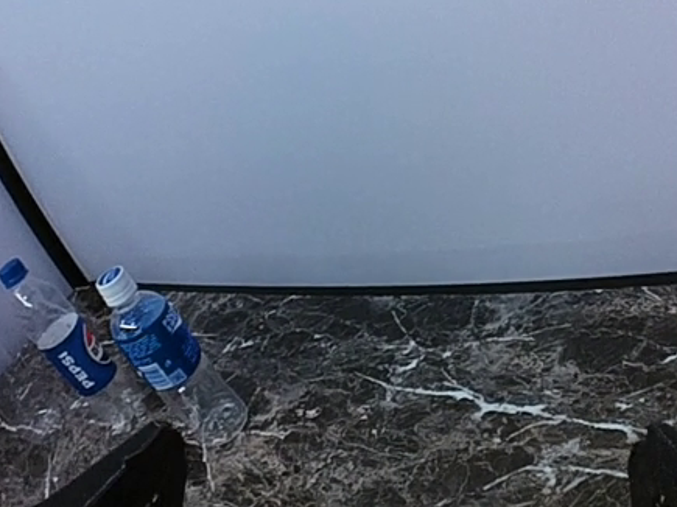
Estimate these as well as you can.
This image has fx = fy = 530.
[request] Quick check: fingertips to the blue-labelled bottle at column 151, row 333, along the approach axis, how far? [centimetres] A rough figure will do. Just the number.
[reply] 25
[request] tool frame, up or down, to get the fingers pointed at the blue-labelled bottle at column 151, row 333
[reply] down
